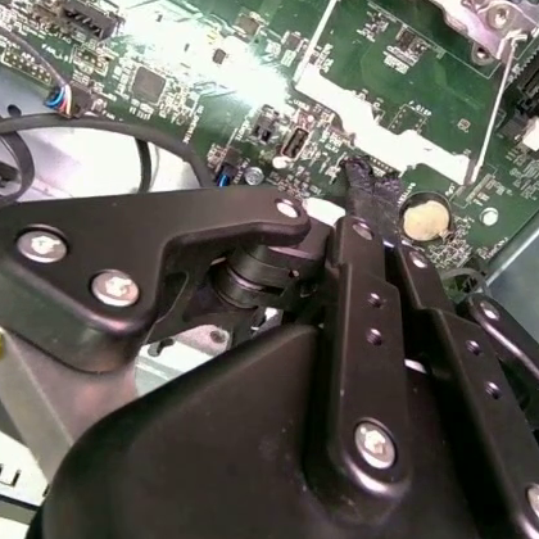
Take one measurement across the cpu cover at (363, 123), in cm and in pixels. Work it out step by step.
Physical size ≈ 7.8 cm
Edge pixels: (296, 83), (463, 182)
Size in the image = √((463 - 296)² + (182 - 83)²) = 194 px
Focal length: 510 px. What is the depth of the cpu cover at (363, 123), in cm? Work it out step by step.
Depth = focal length · physical size / size in the image = 510 · 7.8 / 194 = 20.5 cm
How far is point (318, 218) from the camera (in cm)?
13.9
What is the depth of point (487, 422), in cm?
7.6
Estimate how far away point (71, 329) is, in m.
0.065
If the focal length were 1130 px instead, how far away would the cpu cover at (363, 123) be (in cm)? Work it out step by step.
Depth = focal length · physical size / size in the image = 1130 · 7.8 / 194 = 45.4 cm
